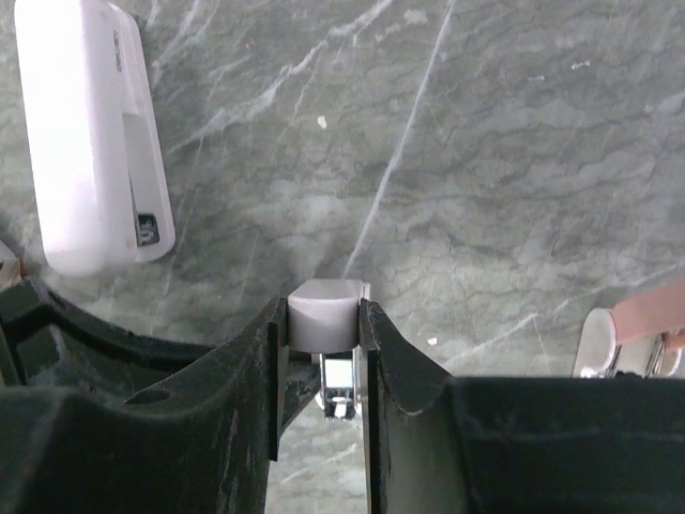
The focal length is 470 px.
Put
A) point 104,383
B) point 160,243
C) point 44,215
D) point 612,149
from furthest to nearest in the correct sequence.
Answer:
point 160,243 > point 612,149 > point 44,215 > point 104,383

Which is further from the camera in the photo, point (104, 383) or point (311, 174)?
point (311, 174)

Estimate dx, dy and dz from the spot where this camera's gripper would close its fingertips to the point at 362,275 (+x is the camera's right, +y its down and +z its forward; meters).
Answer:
(0.014, -0.010, 0.059)

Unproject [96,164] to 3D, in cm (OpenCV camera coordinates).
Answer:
(-8.5, -3.2, 16.1)

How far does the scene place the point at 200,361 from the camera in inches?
3.80

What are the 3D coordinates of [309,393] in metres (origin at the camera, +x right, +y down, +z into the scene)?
(-0.014, 0.059, 0.203)

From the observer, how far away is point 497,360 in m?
0.21

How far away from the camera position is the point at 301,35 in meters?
0.19

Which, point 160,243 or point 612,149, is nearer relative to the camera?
point 612,149

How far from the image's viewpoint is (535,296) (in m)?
0.20

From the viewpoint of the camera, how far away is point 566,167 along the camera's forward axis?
18.9 cm

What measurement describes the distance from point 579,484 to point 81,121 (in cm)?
17.7

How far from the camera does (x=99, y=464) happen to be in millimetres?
40

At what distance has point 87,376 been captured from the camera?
4.47 inches

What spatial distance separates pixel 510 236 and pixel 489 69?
0.225 feet

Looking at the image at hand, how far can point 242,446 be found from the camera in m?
0.08

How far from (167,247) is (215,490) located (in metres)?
0.16

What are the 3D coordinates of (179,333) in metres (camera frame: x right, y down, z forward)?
(-0.079, 0.037, 0.224)

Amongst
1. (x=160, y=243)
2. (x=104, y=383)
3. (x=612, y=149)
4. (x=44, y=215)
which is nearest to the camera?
(x=104, y=383)

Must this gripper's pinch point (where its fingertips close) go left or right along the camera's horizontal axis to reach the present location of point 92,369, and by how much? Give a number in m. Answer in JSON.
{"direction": "left", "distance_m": 0.059}

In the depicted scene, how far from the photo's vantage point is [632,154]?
0.18 m

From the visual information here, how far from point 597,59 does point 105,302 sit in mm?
240

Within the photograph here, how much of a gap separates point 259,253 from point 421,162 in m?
0.08

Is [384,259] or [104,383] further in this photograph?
[384,259]

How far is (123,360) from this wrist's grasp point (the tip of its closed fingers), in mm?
67

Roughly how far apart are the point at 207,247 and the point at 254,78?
77 millimetres

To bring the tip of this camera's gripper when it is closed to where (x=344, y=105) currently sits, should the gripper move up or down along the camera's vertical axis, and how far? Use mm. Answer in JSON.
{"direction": "up", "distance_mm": 81}
